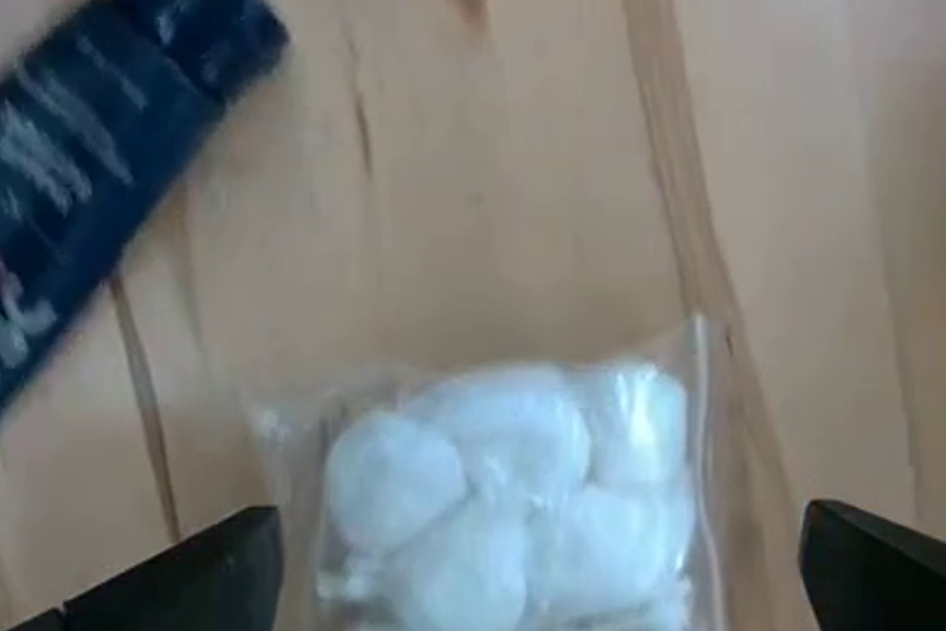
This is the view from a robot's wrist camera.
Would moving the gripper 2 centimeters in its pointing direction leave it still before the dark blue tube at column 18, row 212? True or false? true
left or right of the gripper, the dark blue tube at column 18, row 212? left
